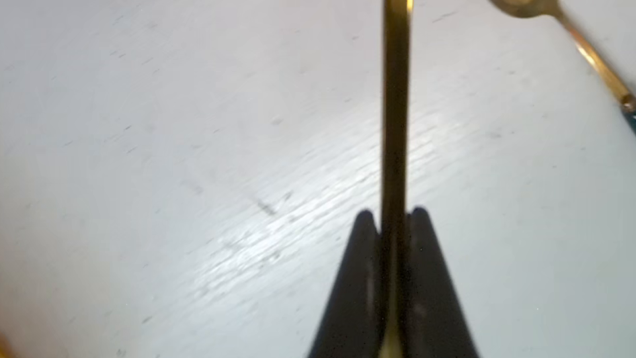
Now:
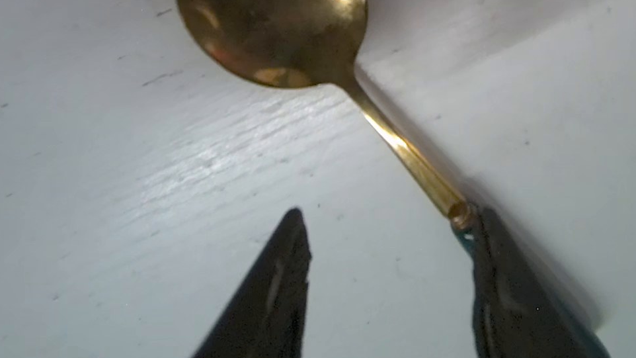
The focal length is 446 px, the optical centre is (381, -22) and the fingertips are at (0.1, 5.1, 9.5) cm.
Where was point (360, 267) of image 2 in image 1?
[557, 156]
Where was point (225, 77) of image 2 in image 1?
[480, 15]
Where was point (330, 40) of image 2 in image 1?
out of view
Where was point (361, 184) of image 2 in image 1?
[562, 87]
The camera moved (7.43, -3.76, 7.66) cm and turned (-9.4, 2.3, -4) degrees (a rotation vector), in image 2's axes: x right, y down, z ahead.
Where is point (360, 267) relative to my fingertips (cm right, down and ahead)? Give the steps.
Match in image 1: (557, 156)
Lens distortion: small
With the camera's turn undone = (557, 156) rotated by (9.4, -2.3, 4) degrees = (519, 84)
Disparity in y = 84 - 267 = -183 px
Pixels from centre = 84 - (-22) = 106 px
Depth = (focal length × move down - pixels from centre × move ahead) / disparity = (446 × (-3.76) - 106 × 7.66) / (-183) = (-1676.96 - 811.96) / (-183) = -2488.92 / (-183) = 13.6 cm
Right of the camera ≈ -0.7 cm
Down from the camera ≈ 8.2 cm
Offset = (right, down, depth) - fingertips = (-0.7, 8.2, 13.6) - (0.1, 5.1, 9.5) = (-0.8, 3.1, 4.1) cm
Between the fingers? no
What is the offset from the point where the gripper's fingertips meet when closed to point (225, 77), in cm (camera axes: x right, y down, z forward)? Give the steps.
Match in image 1: (480, 15)
Lens distortion: small
With the camera's turn undone = (480, 15) rotated by (9.4, -2.3, 4) degrees = (461, -52)
Disparity in x = 461 - 225 = 236 px
Pixels from centre = 461 - 381 = 80 px
Depth = (focal length × move right - pixels from centre × move ahead) / disparity = (446 × 7.43 - 80 × 7.66) / 236 = (3313.78 - 612.8) / 236 = 2700.98 / 236 = 11.4 cm
Right of the camera = (x - centre x) × depth / focal length = (225 - 381) × 11.4 / 446 = -4.0 cm
Down from the camera = (y - centre y) × depth / focal length = (77 - (-22)) × 11.4 / 446 = 2.5 cm
Offset = (right, down, depth) - fingertips = (-4.0, 2.5, 11.4) - (0.1, 5.1, 9.5) = (-4.1, -2.6, 1.9) cm
Between the fingers? no
